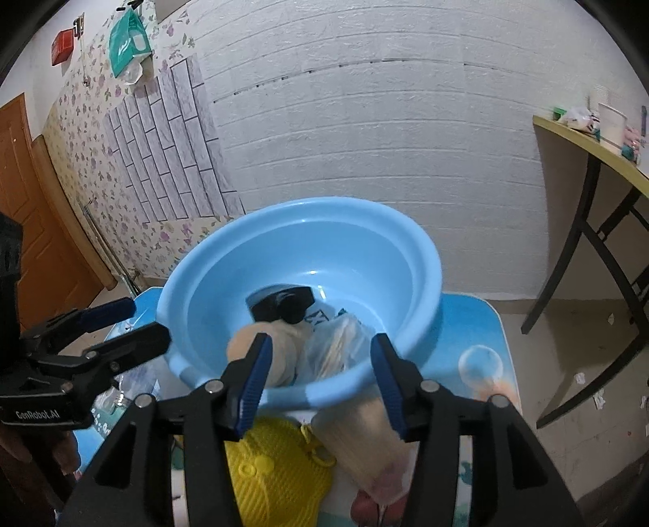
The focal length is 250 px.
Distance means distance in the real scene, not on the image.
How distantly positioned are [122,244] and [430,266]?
1.663 m

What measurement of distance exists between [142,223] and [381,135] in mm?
1145

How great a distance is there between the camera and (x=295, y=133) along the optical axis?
58.8 cm

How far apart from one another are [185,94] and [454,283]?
3.604 ft

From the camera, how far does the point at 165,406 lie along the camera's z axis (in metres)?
0.062

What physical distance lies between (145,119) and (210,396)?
3.333ft

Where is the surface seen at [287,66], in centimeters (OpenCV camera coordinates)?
(-8.5, -51.6, 45.7)

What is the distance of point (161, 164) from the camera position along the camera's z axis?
740 millimetres

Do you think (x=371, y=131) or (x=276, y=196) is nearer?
(x=371, y=131)

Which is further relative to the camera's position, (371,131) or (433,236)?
(433,236)

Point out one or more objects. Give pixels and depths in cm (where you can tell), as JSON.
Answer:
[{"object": "blue basin", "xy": [365, 243], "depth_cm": 27.6}, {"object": "tan plush toy", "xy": [280, 349]}, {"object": "black bottle", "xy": [284, 306]}]

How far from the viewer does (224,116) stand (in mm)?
582

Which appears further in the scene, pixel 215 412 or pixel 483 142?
pixel 483 142

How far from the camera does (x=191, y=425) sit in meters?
0.054

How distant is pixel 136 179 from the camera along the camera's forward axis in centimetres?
81.1

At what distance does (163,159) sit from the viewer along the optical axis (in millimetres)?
722

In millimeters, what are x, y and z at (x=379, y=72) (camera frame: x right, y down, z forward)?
(135, -465, 427)

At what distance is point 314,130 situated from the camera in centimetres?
57.1
